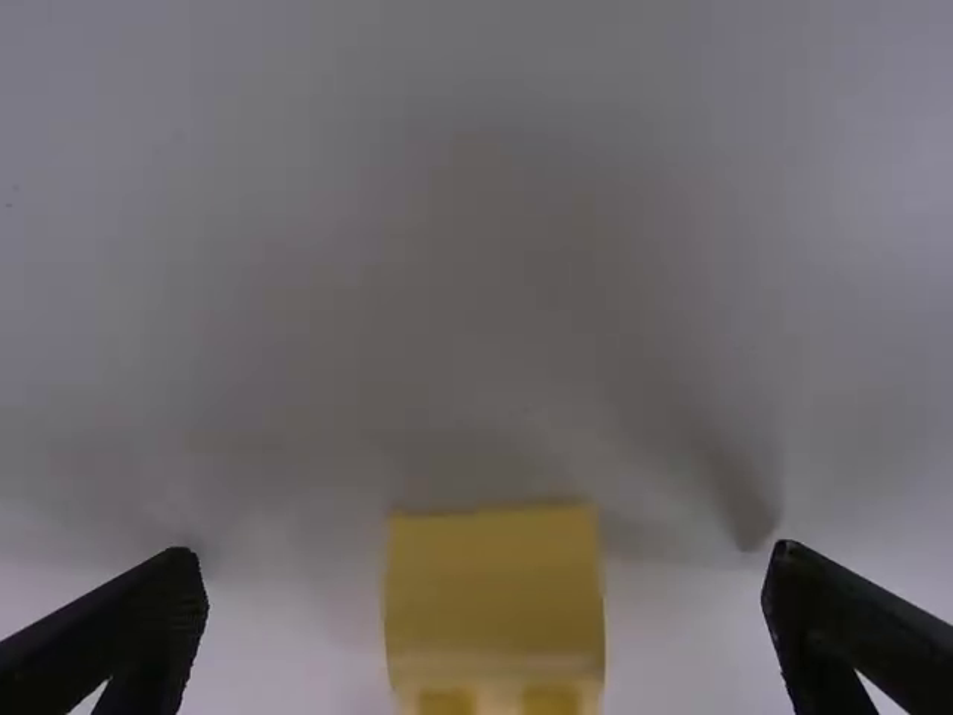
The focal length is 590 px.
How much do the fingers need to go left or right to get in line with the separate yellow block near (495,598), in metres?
0.002 m right
